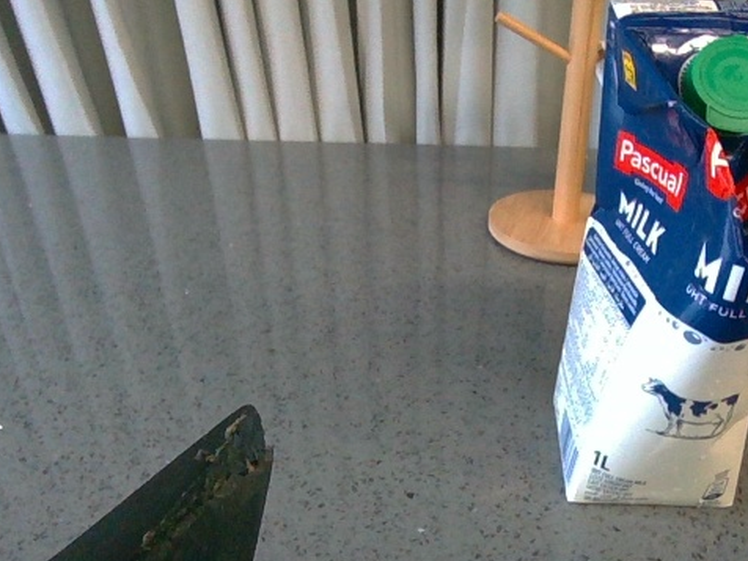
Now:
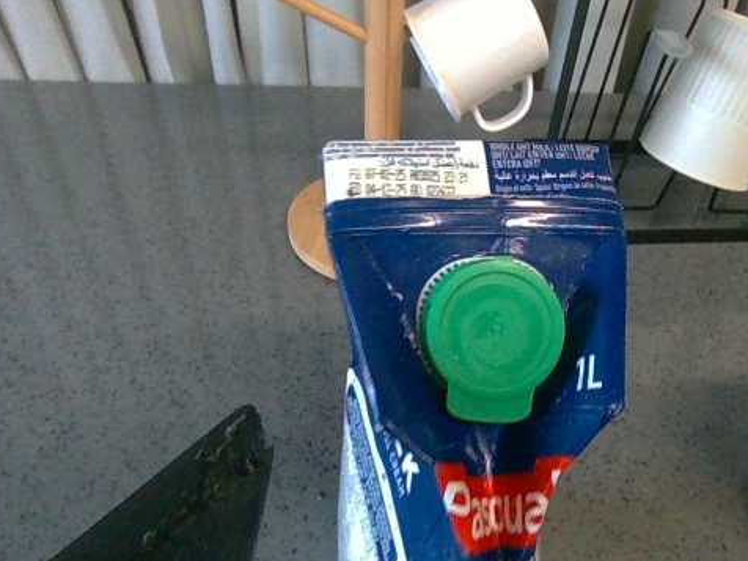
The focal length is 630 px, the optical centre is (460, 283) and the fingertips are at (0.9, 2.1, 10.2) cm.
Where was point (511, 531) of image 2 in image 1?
out of view
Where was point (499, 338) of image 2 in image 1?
[740, 80]
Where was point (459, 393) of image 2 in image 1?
[715, 112]
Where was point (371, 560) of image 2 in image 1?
[617, 327]
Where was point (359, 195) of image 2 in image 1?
[639, 12]
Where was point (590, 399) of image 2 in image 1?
out of view
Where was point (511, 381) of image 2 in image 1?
out of view
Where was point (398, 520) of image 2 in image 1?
[644, 278]
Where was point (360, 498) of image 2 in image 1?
[603, 295]
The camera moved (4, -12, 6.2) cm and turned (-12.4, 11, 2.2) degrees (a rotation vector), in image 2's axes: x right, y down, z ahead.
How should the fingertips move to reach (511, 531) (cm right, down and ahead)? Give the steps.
Match in image 1: out of view, so can't triangulate
Depth by eye ≈ 12.8 cm
Right of the camera = (x - centre x) · depth / focal length = (511 - 460) · 12.8 / 630 = 1.0 cm
Down from the camera = (y - centre y) · depth / focal length = (531 - 283) · 12.8 / 630 = 5.0 cm
Offset = (right, down, depth) - fingertips = (1.0, 5.0, 12.8) - (0.9, 2.1, 10.2) = (0.1, 2.9, 2.6) cm
Between the fingers? no
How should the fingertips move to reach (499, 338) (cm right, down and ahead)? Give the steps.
Match in image 1: (740, 80)
Lens distortion: small
Corrected for the turn = (740, 80) rotated by (12.4, -11, -2.2) degrees = (614, -74)
Parallax in y = -74 - 338 = -412 px
Pixels from centre = -74 - 283 = -357 px
Depth = (focal length · move down - pixels from centre · move ahead) / parallax = (630 · (-12) - (-357) · 6.2) / (-412) = (-7560 - (-2213.4)) / (-412) = -5346.6 / (-412) = 13.0 cm
Right of the camera = (x - centre x) · depth / focal length = (499 - 460) · 13.0 / 630 = 0.8 cm
Down from the camera = (y - centre y) · depth / focal length = (338 - 283) · 13.0 / 630 = 1.1 cm
Offset = (right, down, depth) - fingertips = (0.8, 1.1, 13.0) - (0.9, 2.1, 10.2) = (-0.1, -1.0, 2.8) cm
Between the fingers? no
